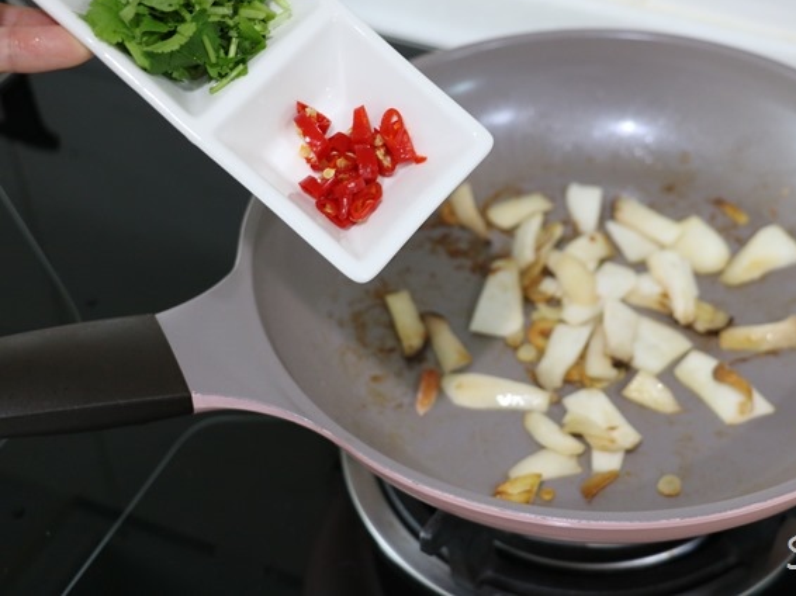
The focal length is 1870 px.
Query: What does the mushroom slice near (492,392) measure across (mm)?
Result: 13mm
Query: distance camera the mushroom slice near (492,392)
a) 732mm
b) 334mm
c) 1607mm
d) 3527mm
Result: a
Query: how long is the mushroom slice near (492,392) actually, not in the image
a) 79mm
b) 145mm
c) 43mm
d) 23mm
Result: c
